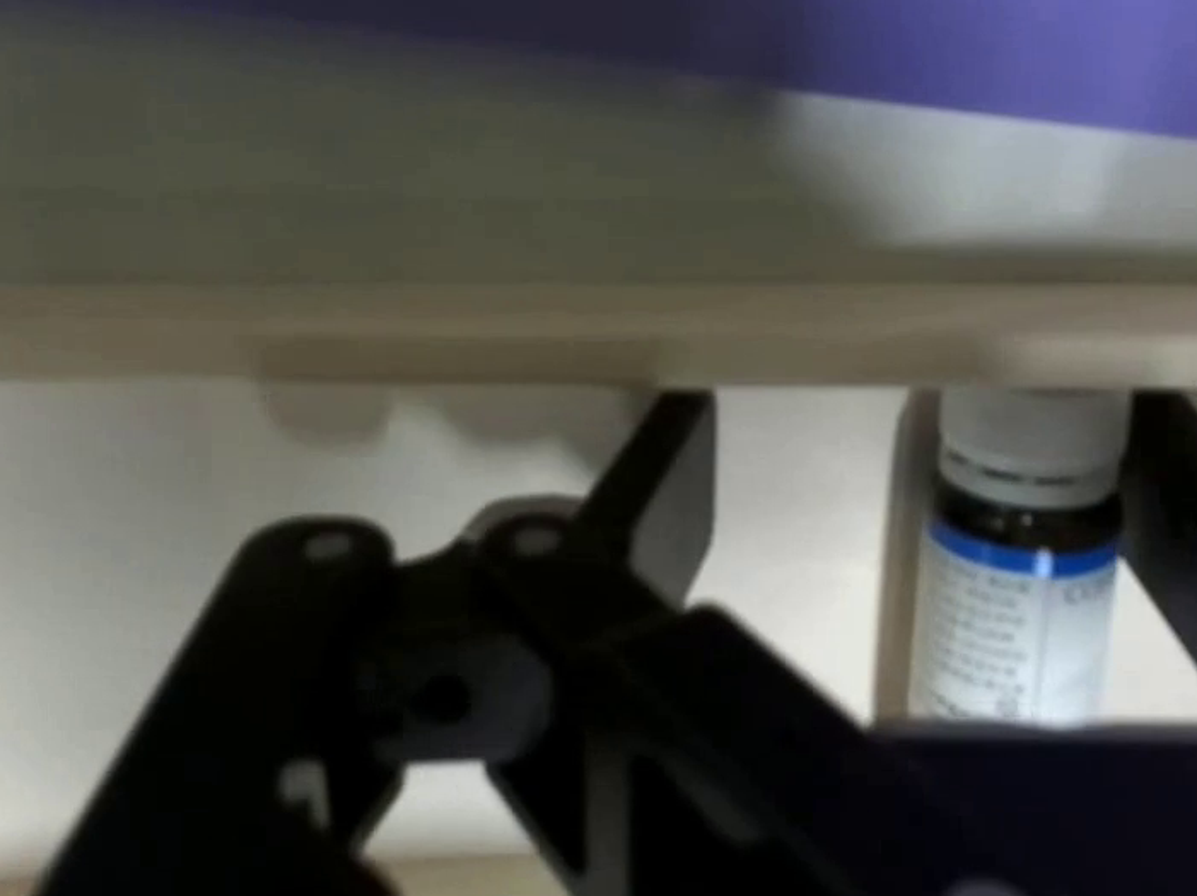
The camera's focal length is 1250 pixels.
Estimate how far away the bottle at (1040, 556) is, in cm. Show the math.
Physical size ≈ 2.3 cm
Opposite edges: (919, 548), (1115, 562)
Apparent size = sqrt((1115 - 919)^2 + (562 - 548)^2) = 196 px
Depth = focal length * physical size / apparent size = 1250 * 2.3 / 196 = 14.7 cm
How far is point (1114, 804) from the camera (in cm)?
8.9
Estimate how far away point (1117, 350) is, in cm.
14.0
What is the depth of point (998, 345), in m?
0.14
